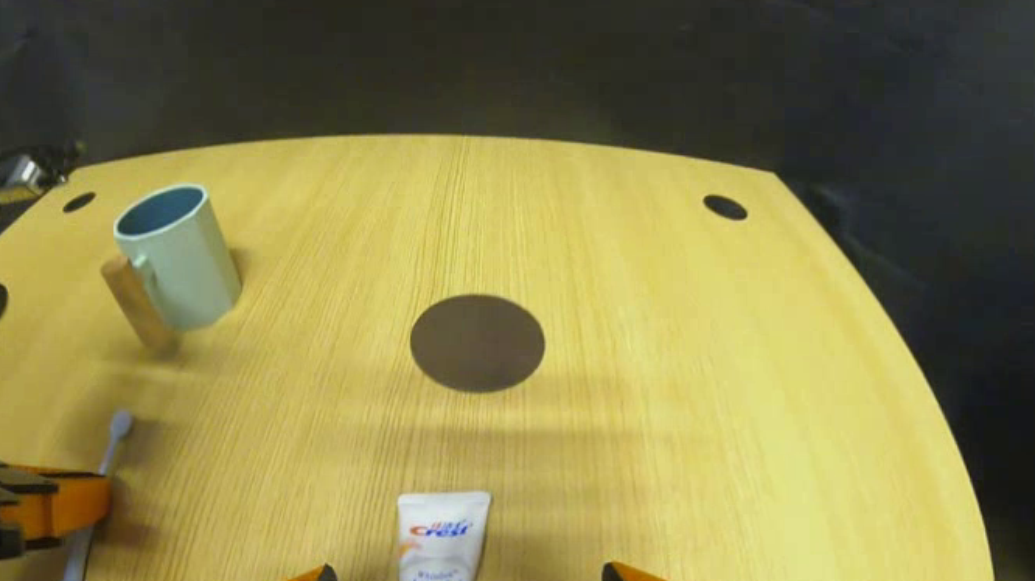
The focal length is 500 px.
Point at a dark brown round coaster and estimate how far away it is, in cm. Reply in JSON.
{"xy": [479, 337], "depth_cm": 32.2}
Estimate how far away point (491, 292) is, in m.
0.352
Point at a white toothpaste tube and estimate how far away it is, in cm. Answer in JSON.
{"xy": [443, 519], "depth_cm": 21.9}
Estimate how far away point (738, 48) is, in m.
0.381
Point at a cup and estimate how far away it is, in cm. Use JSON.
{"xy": [168, 236], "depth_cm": 27.4}
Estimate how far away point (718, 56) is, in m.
0.397
